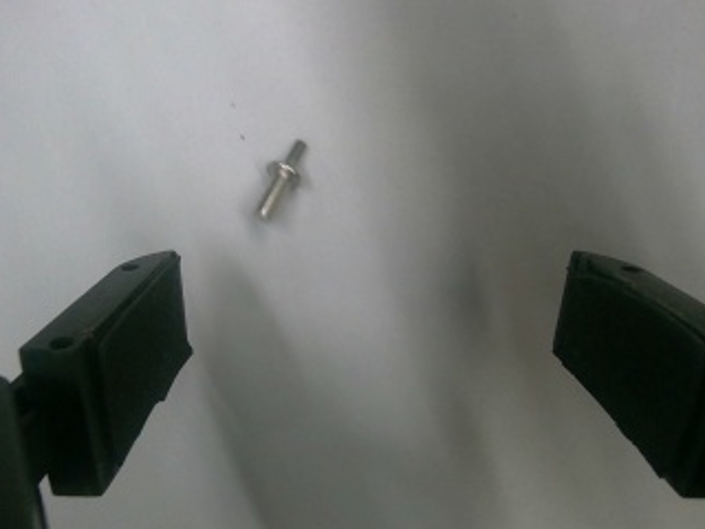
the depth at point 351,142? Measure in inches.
From where the picture was taken, point 351,142 is about 4.5 inches away.
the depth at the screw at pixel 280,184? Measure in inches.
From where the picture was taken, the screw at pixel 280,184 is about 4.4 inches away.
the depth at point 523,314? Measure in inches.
From where the picture was taken, point 523,314 is about 4.8 inches away.
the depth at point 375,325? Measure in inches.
From where the picture was taken, point 375,325 is about 4.6 inches away.
